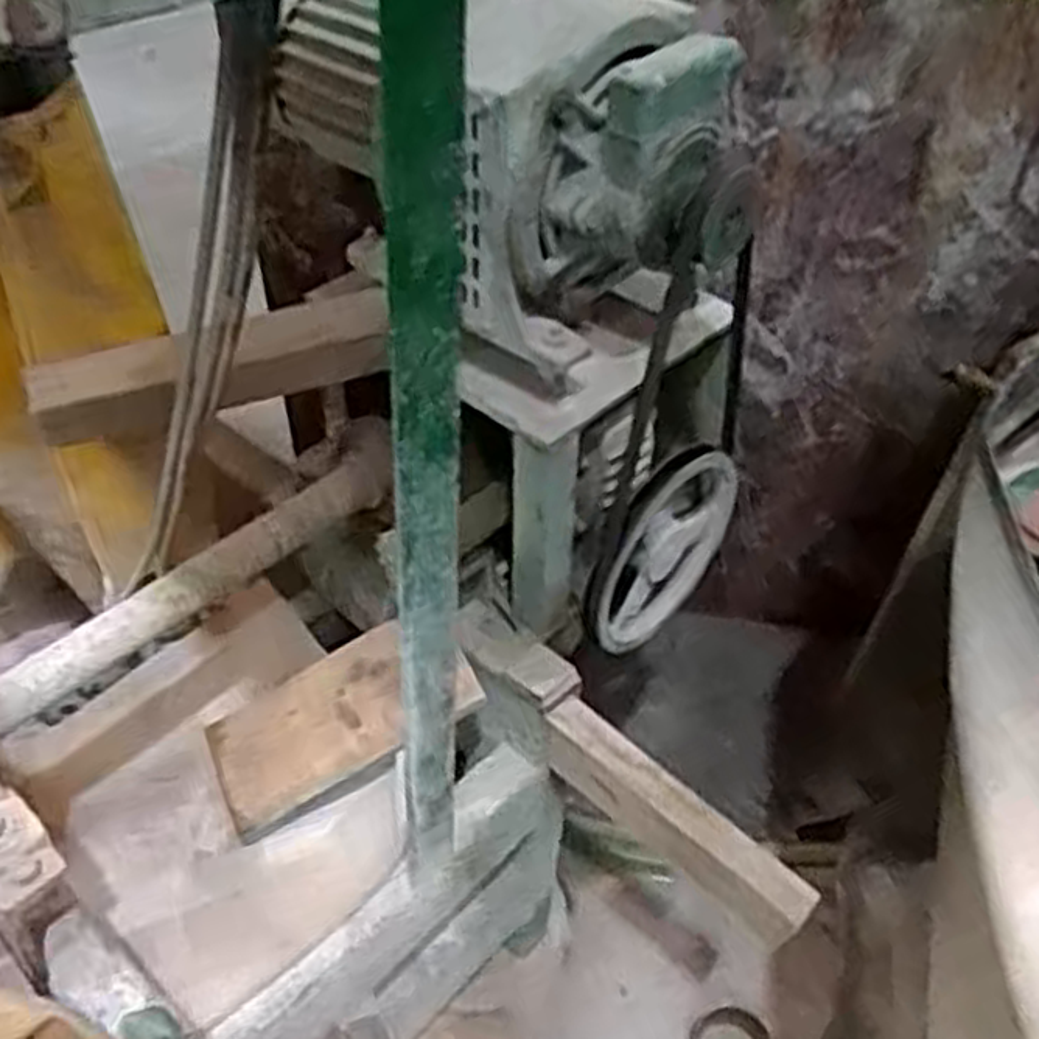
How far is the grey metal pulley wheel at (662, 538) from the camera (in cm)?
100.7
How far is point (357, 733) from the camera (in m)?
0.965
